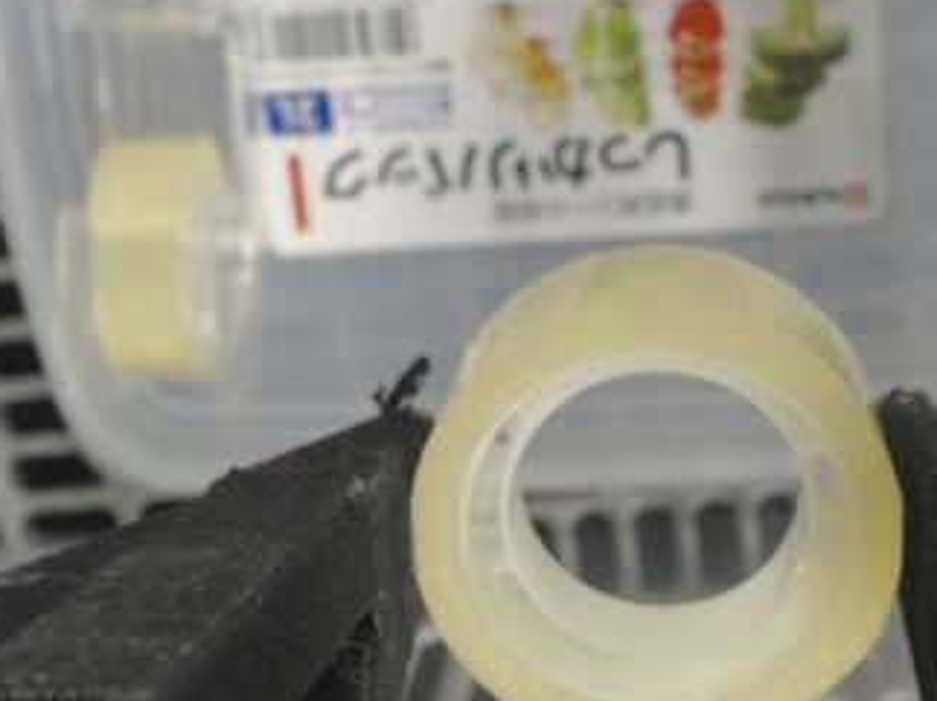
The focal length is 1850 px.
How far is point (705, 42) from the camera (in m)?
0.33
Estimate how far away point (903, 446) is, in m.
0.15
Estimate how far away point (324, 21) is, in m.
0.33
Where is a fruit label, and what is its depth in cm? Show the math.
Pixel: (685, 82)
Edge pixels: (241, 109), (880, 75)
Size in pixels = sqrt((880 - 241)**2 + (109 - 75)**2) = 640 px
True size ~ 11.6 cm
Distance from the camera = focal length * true size / size in pixels = 1850 * 11.6 / 640 = 33.5 cm
